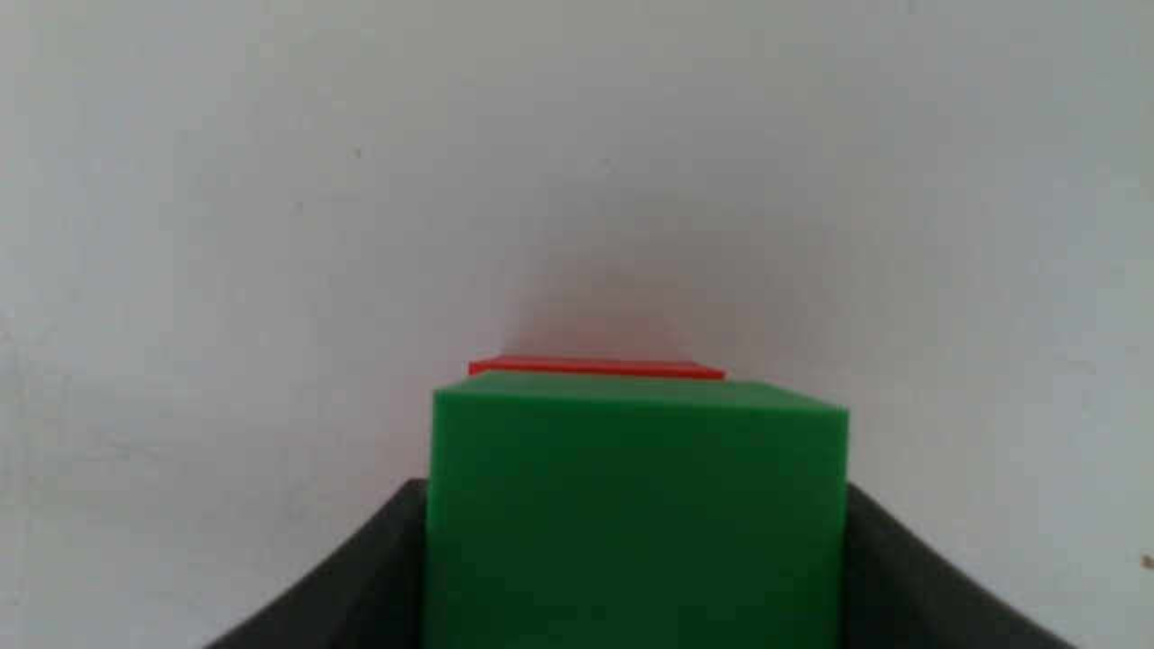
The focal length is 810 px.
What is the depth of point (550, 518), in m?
0.103
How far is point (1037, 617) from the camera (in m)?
0.212
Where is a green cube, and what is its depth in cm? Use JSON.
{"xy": [639, 494], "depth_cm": 10.3}
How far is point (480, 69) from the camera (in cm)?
20.7
